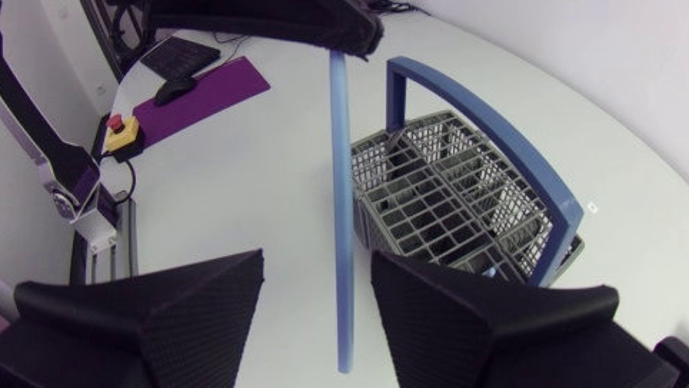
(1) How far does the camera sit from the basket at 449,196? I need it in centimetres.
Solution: I'd say 27.7 cm.
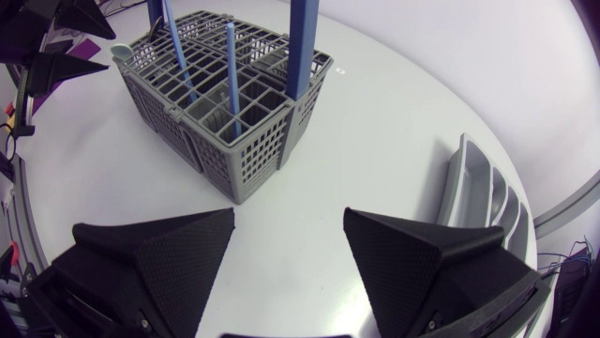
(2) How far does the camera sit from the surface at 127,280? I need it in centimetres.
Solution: I'd say 3.1 cm.
